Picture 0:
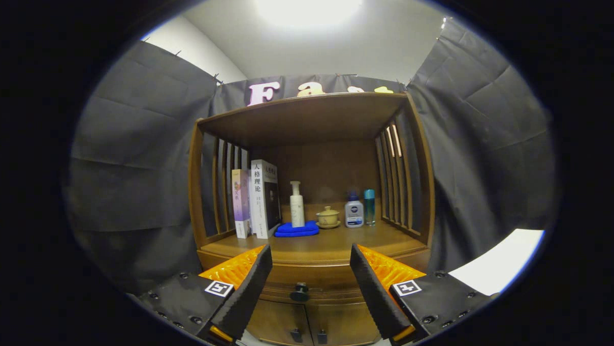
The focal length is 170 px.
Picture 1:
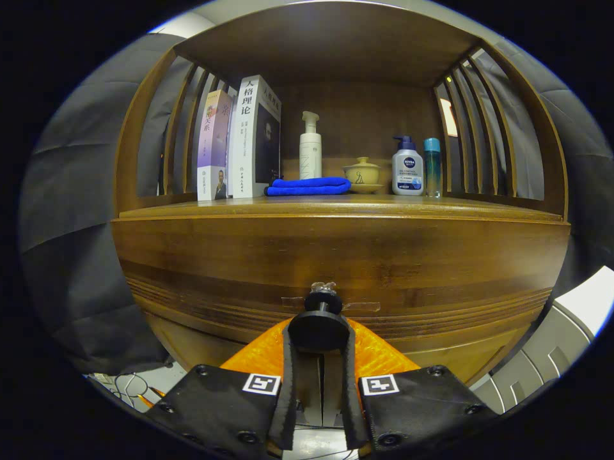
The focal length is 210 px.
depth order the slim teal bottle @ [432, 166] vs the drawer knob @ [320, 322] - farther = slim teal bottle
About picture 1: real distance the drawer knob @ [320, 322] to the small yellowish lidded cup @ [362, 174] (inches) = 13.2
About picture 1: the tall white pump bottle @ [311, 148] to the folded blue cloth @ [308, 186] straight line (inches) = 4.0
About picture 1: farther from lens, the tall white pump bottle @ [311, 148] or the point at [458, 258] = tall white pump bottle @ [311, 148]
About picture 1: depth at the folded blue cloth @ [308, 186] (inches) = 13.2
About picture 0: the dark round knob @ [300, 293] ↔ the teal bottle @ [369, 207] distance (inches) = 15.2
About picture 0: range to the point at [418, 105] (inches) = 47.0
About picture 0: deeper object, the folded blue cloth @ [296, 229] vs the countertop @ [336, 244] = folded blue cloth
